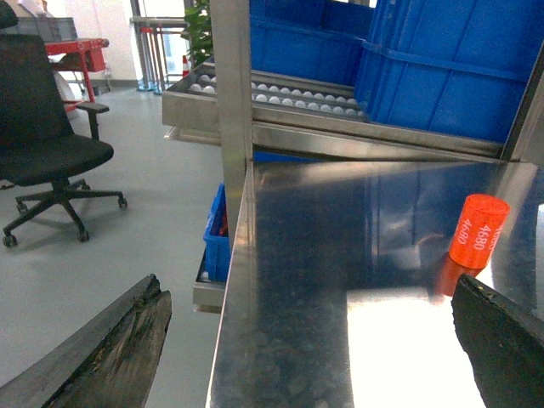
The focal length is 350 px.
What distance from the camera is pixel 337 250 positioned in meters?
0.466

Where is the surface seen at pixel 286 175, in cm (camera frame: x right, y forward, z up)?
(1.5, 67.8, 7.4)

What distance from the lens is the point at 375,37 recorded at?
2.911ft

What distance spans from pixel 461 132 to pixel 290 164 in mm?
425

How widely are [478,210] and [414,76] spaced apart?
0.464 m

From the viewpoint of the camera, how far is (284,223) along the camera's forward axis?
0.526 meters

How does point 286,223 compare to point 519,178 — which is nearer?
point 286,223

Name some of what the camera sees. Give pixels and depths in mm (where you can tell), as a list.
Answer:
- capacitor (478, 232): 402 mm
- black office chair (51, 144)

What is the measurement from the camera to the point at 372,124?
75.4 centimetres

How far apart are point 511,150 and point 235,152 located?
599mm

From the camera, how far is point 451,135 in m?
0.786

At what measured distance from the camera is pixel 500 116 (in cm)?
77.7

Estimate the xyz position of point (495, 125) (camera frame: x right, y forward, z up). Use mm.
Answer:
(507, 789, 204)

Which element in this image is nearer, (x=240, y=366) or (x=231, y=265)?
(x=240, y=366)

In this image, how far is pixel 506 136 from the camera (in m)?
0.798

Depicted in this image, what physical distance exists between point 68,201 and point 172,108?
154.4 centimetres

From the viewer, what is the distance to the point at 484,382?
88 millimetres

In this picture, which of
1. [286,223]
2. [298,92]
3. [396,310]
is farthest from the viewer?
[298,92]
